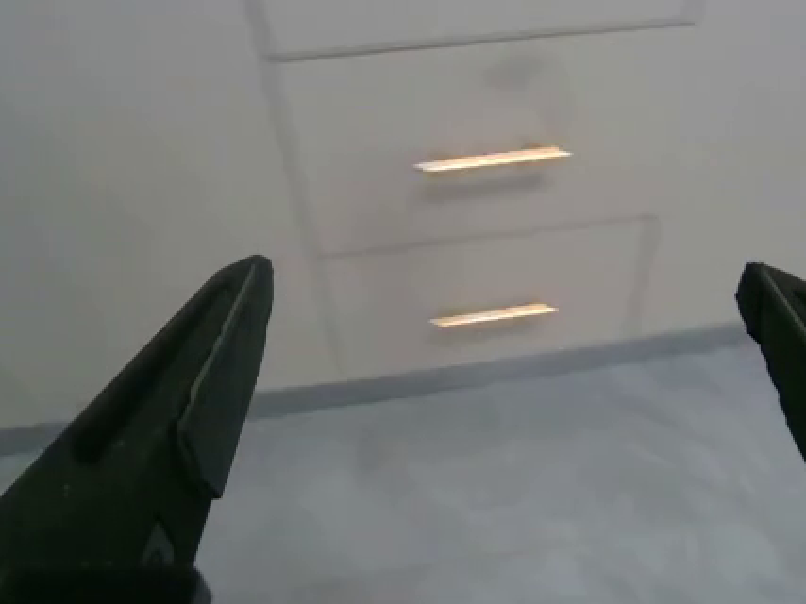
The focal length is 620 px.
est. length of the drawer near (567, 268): 37.5 centimeters
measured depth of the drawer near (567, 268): 75.0 centimeters
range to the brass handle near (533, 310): 76.8 centimeters
